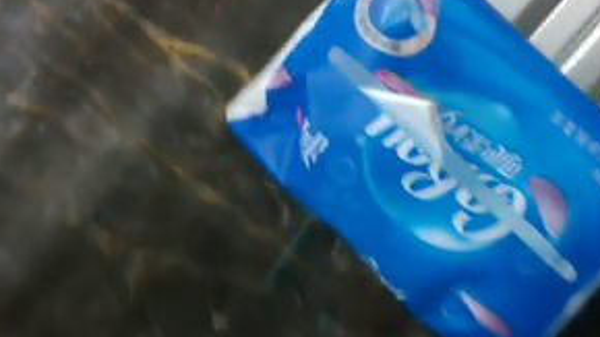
### Give me the range from the camera to the spot at [87, 125]. Use mm. Reply in plain English.
In camera coordinates, the spot at [87, 125] has a depth of 384 mm.

### How much greater is the camera distance to the spot at [176, 271] than to the spot at [402, 127], in mm? Reply in plain English.
In this image, the spot at [176, 271] is behind the spot at [402, 127] by roughly 71 mm.

### Out of the spot at [160, 209] and the spot at [429, 104], which is closer in? Reply in plain English.
Between the spot at [160, 209] and the spot at [429, 104], the one that comes first in depth is the spot at [429, 104].

### What's the distance between the spot at [131, 52] and the spot at [429, 104], in mm? Reply in plain English.
The vector from the spot at [131, 52] to the spot at [429, 104] has a length of 134 mm.

